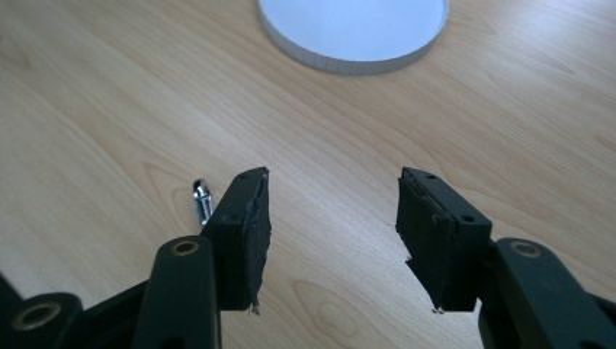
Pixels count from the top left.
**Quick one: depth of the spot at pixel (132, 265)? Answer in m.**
0.189 metres

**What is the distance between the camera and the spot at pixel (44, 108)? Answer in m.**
0.233 metres

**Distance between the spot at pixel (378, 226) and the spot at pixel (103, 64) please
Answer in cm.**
24.7 centimetres

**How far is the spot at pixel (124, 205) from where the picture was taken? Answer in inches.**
8.1 inches

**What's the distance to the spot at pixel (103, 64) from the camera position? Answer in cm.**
25.2 centimetres

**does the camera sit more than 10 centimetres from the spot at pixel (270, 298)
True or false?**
True

